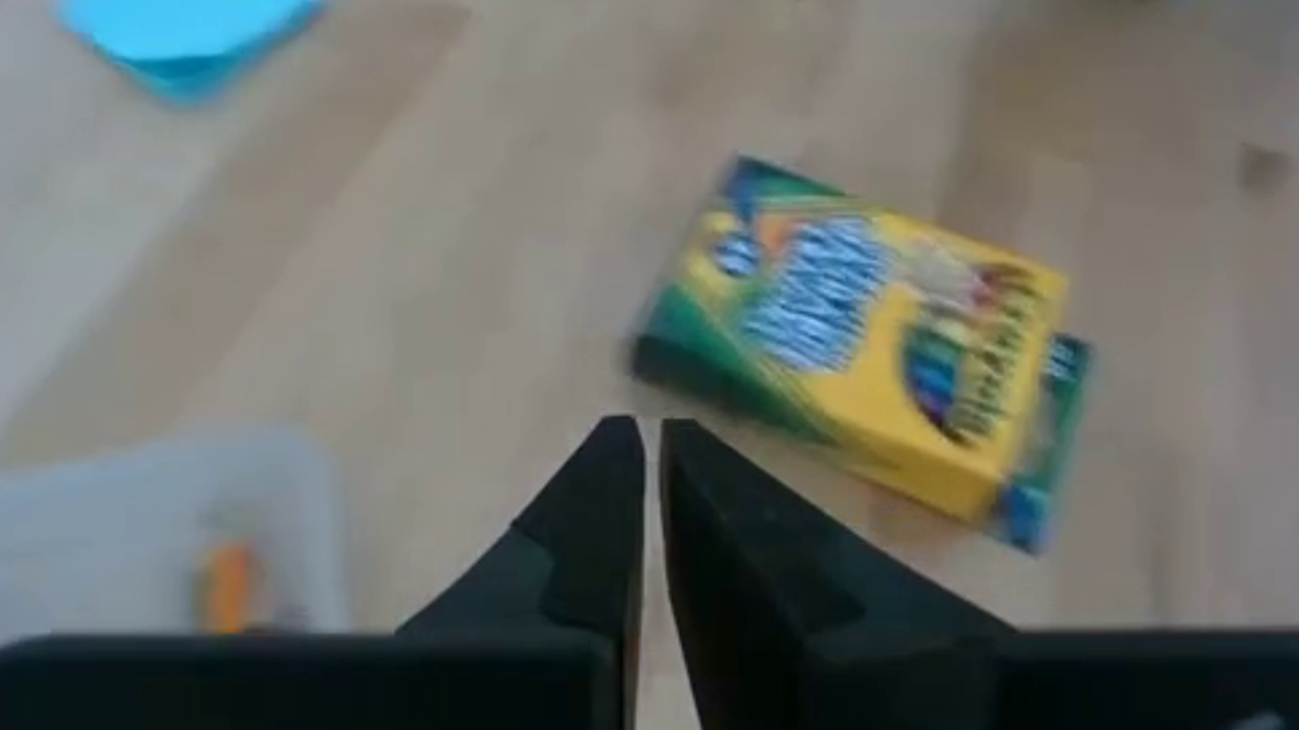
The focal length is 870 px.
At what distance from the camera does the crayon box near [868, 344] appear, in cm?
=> Around 22.8 centimeters.
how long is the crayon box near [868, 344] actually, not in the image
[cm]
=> Around 11.9 centimeters.
